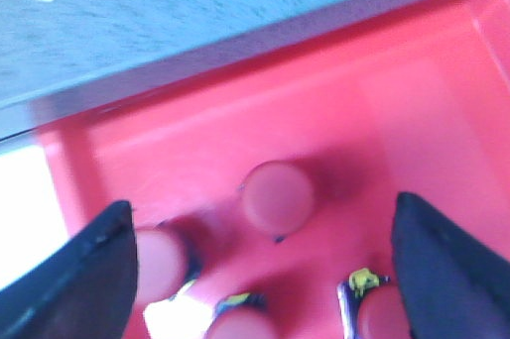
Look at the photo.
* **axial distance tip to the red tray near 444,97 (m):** 0.219
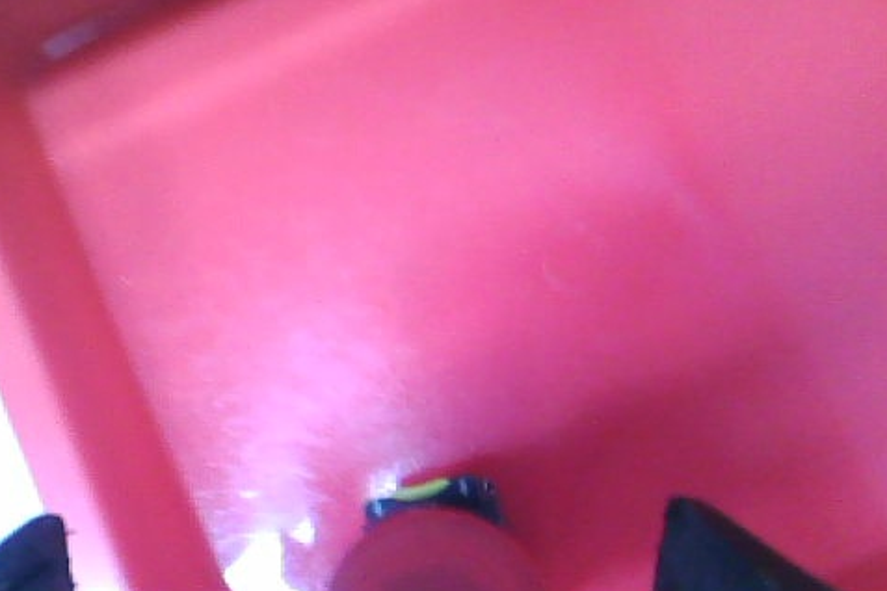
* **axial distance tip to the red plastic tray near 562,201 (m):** 0.125
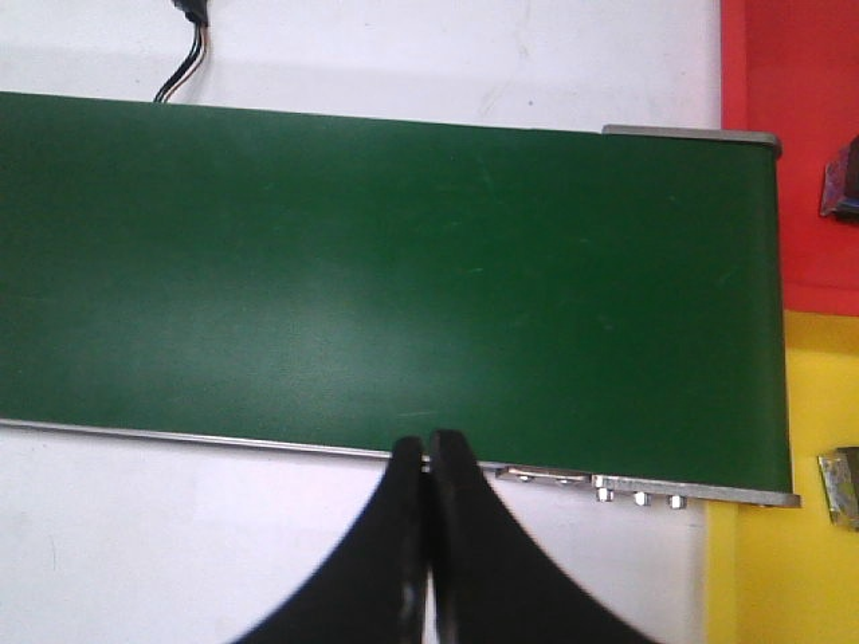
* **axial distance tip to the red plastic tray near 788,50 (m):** 0.314
